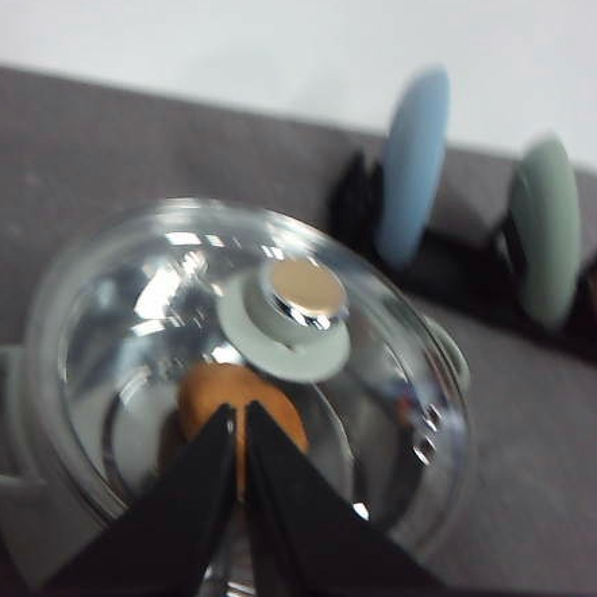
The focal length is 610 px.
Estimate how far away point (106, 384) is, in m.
0.391
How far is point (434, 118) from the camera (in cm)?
51.6
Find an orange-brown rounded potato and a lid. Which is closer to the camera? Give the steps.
Orange-brown rounded potato: at (211, 384), depth ≈ 35.9 cm
Lid: at (191, 280), depth ≈ 41.2 cm
Depths: 35.9 < 41.2
Closer to the camera: orange-brown rounded potato
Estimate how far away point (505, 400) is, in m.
0.595
